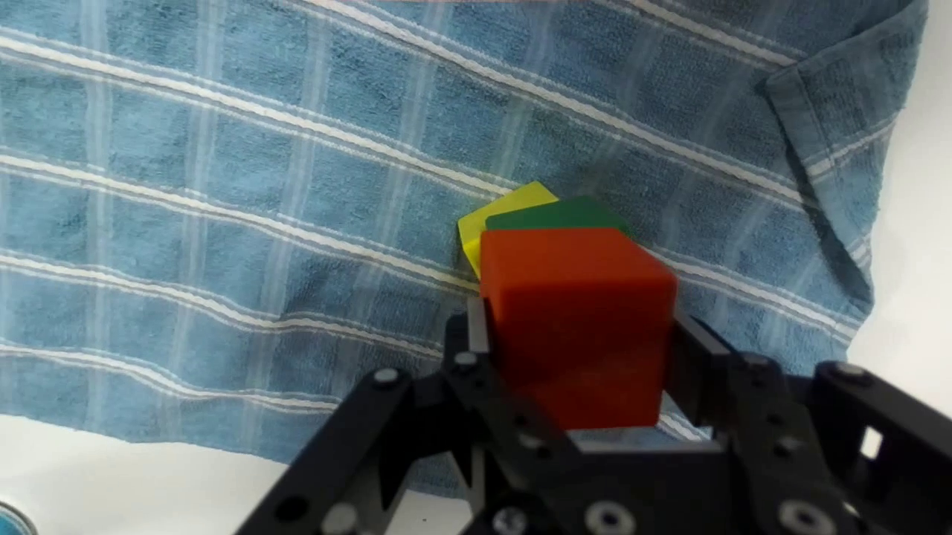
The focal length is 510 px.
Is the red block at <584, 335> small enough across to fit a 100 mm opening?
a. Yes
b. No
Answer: a. Yes
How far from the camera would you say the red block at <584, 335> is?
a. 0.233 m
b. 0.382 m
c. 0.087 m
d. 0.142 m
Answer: d. 0.142 m
